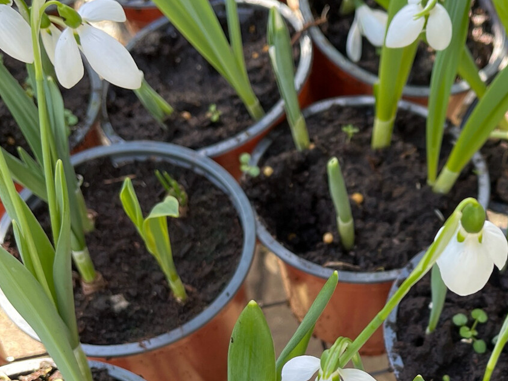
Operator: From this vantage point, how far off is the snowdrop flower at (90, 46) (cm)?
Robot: 34.0 cm.
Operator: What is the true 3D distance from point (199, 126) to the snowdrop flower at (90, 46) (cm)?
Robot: It comes to 18.5 cm.
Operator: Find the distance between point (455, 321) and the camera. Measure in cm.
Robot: The depth is 44.7 cm.
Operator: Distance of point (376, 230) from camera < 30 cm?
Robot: Nope.
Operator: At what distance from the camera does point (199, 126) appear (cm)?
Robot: Looks like 52.4 cm.
